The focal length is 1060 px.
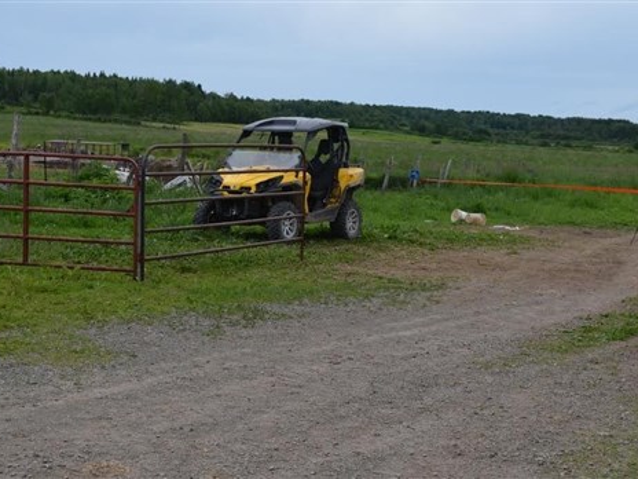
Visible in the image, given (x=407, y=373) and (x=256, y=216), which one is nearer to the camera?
(x=407, y=373)

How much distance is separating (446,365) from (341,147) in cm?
906

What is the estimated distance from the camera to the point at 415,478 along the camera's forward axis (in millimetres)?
5811

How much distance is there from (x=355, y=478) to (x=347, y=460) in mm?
310

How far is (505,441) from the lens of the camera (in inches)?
260

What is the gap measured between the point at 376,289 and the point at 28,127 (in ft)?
185

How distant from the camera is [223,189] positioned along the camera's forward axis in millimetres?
15310

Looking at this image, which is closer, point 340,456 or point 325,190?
point 340,456

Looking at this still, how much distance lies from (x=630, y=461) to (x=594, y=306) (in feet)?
19.9

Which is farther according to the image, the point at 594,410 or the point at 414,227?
the point at 414,227

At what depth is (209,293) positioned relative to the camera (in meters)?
11.3

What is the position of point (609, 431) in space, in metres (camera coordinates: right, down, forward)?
(1.93, 1.27, 6.93)

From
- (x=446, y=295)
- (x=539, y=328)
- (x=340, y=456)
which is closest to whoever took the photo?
(x=340, y=456)

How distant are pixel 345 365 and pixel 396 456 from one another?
2.33 metres

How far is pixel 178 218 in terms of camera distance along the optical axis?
1667 centimetres

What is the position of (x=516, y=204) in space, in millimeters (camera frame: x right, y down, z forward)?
(4849, -862, 25778)

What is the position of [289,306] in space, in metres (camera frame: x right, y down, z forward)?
(-0.31, 0.70, 11.04)

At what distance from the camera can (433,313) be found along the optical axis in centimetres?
1119

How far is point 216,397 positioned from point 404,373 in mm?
1676

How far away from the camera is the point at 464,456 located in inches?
246

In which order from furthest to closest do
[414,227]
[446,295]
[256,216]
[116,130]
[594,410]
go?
[116,130] > [414,227] > [256,216] > [446,295] > [594,410]

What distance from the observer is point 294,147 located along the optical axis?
593 inches

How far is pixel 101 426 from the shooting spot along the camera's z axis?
6.54m
